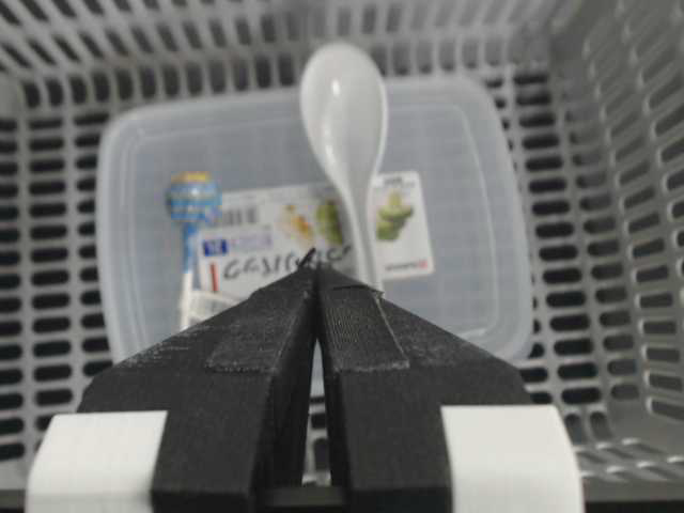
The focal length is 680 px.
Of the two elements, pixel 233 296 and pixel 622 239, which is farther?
pixel 622 239

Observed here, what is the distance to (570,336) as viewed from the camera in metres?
0.401

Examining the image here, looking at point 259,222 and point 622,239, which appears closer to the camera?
point 259,222

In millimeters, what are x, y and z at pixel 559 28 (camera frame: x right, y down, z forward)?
(138, -135, 407)

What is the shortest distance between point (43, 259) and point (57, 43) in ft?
0.381

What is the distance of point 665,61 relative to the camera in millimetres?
351

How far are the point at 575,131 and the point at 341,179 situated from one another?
17.7cm

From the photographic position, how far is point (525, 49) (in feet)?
1.380

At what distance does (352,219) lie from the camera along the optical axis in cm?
33.3

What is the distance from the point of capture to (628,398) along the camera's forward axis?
0.390 m

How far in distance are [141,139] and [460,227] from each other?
16.7cm

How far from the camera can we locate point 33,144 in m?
0.387

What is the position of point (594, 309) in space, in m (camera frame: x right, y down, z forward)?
(0.158, 0.034, 0.403)

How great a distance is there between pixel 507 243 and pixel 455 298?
0.038 m

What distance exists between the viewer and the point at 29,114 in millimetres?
388

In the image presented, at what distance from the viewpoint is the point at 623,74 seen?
0.381 metres

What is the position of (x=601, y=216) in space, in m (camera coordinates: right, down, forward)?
(0.164, -0.022, 0.410)

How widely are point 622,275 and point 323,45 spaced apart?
0.709ft

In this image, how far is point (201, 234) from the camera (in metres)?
0.334

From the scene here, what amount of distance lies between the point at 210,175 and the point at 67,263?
0.096 meters
